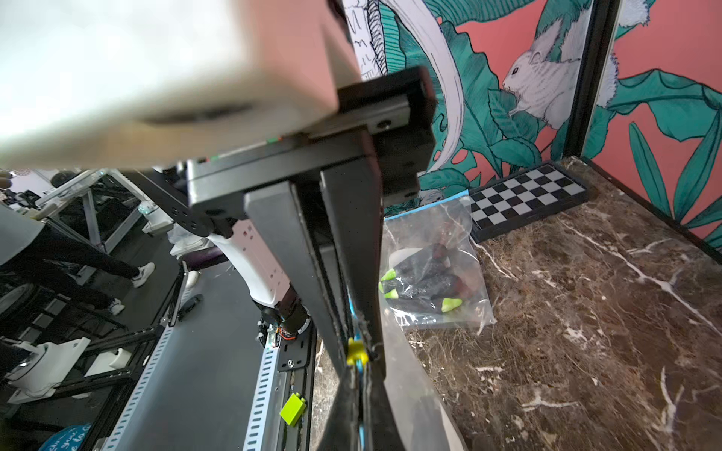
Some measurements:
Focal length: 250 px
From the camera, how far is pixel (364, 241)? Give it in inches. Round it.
3
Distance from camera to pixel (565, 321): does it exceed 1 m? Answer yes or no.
no
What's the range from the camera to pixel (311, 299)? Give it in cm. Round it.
9
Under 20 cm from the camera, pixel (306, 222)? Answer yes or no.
yes
